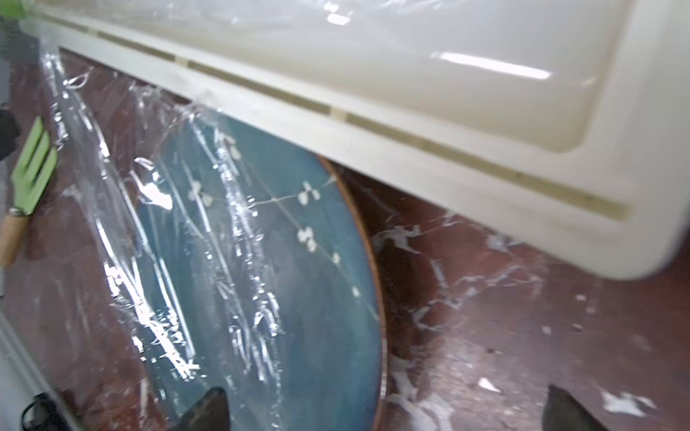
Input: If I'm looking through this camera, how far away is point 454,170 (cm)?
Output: Approximately 8.2 cm.
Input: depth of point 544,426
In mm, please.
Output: Estimated at 93 mm.
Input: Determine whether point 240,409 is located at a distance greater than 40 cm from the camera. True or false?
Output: false
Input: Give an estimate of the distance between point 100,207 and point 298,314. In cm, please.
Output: roughly 27.6 cm
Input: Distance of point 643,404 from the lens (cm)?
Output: That's 12.4 cm.
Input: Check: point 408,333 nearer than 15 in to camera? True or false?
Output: true
